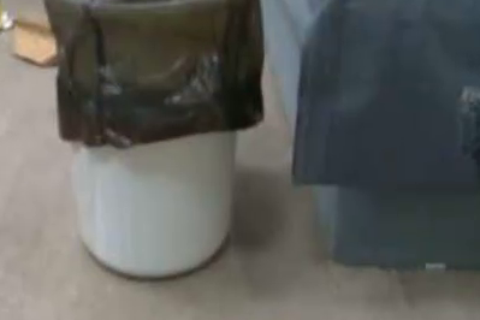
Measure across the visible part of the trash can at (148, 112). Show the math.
Physical span ≈ 22.8 cm
Opposite edges: (59, 121), (262, 101)
Span in the image = √((262 - 59)² + (121 - 101)²) = 204 px
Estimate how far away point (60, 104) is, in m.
0.666
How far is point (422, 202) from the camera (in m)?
0.660
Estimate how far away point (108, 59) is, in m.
0.602
